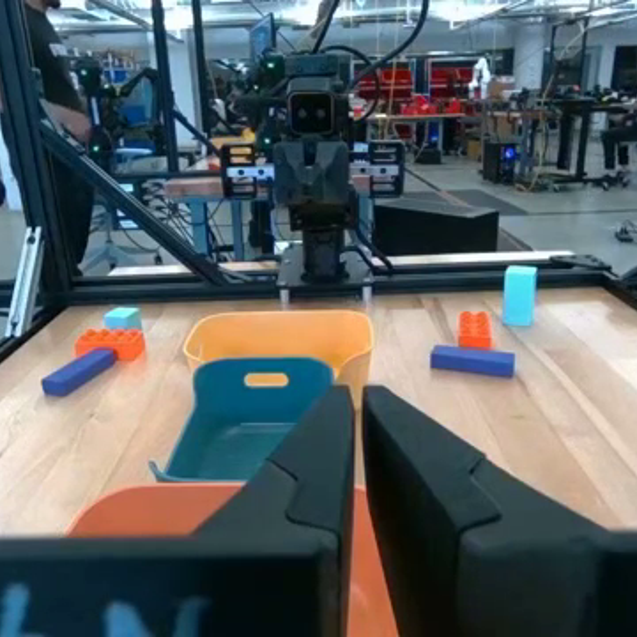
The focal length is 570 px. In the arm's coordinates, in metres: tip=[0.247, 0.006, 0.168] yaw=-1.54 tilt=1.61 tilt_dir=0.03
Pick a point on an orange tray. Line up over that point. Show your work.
Orange tray: at (160, 510)
Spot straight below the gripper: below the image
Error right in the image ~ -0.092 m
Error up in the image ~ 0.143 m
Image right, in the arm's axes = (cos(yaw), sin(yaw)) = (cos(-1.54), sin(-1.54)) = (0.031, -1.000)
Image up, in the arm's axes = (-sin(yaw), cos(yaw)) = (1.000, 0.031)
Move = error right * image right + error up * image up = -0.092 * (0.031, -1.000) + 0.143 * (1.000, 0.031) = (0.140, 0.096) m
New position = tip + move = (0.247, 0.006) + (0.140, 0.096) = (0.387, 0.102) m
Length of the move = sqrt(0.140**2 + 0.096**2) = 0.170 m
Lined up before moving (within 0.02 m)? 0.170 >= 0.02, so no
